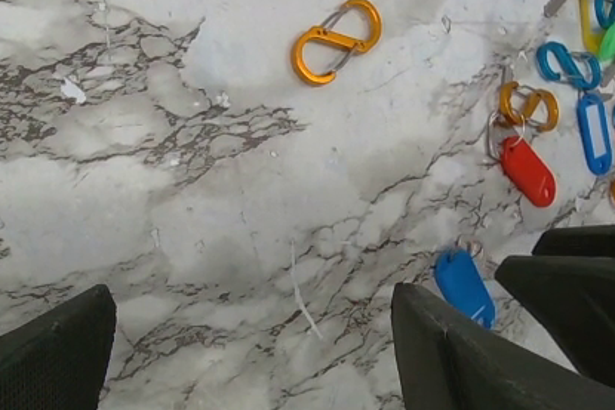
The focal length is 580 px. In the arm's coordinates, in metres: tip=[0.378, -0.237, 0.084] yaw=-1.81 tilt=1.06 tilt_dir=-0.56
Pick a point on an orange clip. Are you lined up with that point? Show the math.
Orange clip: pixel (320, 33)
Going straight down, the gripper lands at: (165, 293)
Offset right in the picture ~ 0.062 m
Offset up in the picture ~ 0.107 m
Picture right, in the arm's axes = (cos(yaw), sin(yaw)) = (cos(-1.81), sin(-1.81)) = (-0.237, -0.972)
Picture up, in the arm's axes = (-sin(yaw), cos(yaw)) = (0.972, -0.237)
Move = offset right * picture right + offset up * picture up = 0.062 * (-0.237, -0.972) + 0.107 * (0.972, -0.237) = (0.089, -0.086) m
Target = tip + move = (0.378, -0.237) + (0.089, -0.086) = (0.467, -0.323) m
Length of the move = sqrt(0.089**2 + (-0.086)**2) = 0.124 m
Lined up (within 0.02 m)? 0.124 >= 0.02, so no
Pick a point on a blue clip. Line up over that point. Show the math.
Blue clip: pixel (566, 58)
Going straight down, the gripper lands at: (165, 293)
Offset right in the picture ~ 0.228 m
Offset up in the picture ~ 0.129 m
Picture right, in the arm's axes = (cos(yaw), sin(yaw)) = (cos(-1.81), sin(-1.81)) = (-0.237, -0.972)
Picture up, in the arm's axes = (-sin(yaw), cos(yaw)) = (0.972, -0.237)
Move = offset right * picture right + offset up * picture up = 0.228 * (-0.237, -0.972) + 0.129 * (0.972, -0.237) = (0.071, -0.252) m
Target = tip + move = (0.378, -0.237) + (0.071, -0.252) = (0.449, -0.489) m
Length of the move = sqrt(0.071**2 + (-0.252)**2) = 0.262 m
Already lined up (within 0.02 m)? 0.262 >= 0.02, so no
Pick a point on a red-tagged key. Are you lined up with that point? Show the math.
Red-tagged key: pixel (520, 162)
Going straight down, the gripper lands at: (165, 293)
Offset right in the picture ~ 0.189 m
Offset up in the picture ~ 0.066 m
Picture right, in the arm's axes = (cos(yaw), sin(yaw)) = (cos(-1.81), sin(-1.81)) = (-0.237, -0.972)
Picture up, in the arm's axes = (-sin(yaw), cos(yaw)) = (0.972, -0.237)
Move = offset right * picture right + offset up * picture up = 0.189 * (-0.237, -0.972) + 0.066 * (0.972, -0.237) = (0.019, -0.199) m
Target = tip + move = (0.378, -0.237) + (0.019, -0.199) = (0.397, -0.436) m
Length of the move = sqrt(0.019**2 + (-0.199)**2) = 0.200 m
Lined up (within 0.02 m)? 0.200 >= 0.02, so no
